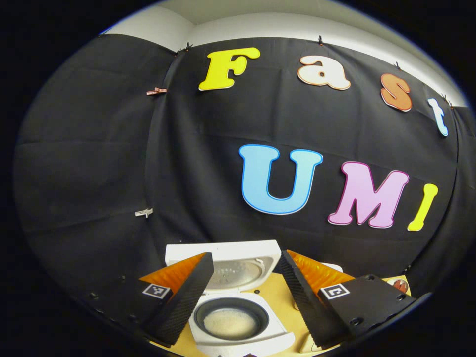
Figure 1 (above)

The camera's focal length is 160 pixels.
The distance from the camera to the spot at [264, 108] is 603 millimeters.
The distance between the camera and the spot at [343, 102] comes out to 468 millimeters.
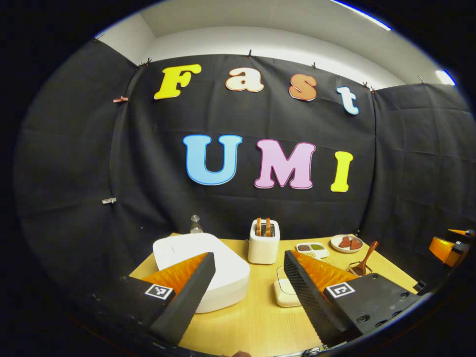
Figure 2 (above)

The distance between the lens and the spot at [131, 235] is 837 millimeters.
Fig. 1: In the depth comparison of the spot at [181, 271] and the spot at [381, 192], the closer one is the spot at [181, 271].
